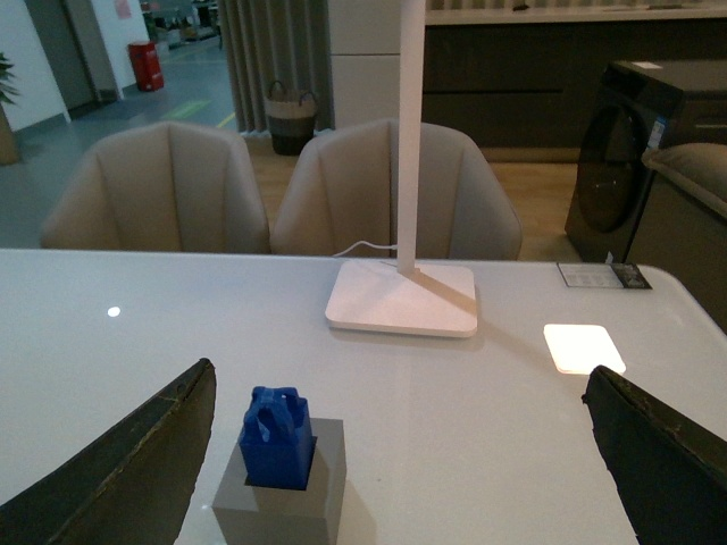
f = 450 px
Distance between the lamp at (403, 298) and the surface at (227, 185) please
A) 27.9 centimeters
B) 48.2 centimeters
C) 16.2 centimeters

B) 48.2 centimeters

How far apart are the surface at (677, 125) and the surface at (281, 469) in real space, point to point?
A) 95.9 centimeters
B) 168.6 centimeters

B) 168.6 centimeters

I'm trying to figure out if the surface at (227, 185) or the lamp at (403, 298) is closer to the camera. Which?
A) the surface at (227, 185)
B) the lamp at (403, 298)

B) the lamp at (403, 298)

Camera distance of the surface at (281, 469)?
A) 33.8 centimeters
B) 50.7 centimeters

A) 33.8 centimeters

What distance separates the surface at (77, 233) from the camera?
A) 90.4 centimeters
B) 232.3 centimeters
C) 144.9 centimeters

A) 90.4 centimeters

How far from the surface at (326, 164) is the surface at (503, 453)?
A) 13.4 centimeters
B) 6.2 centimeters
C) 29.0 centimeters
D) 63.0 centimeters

D) 63.0 centimeters

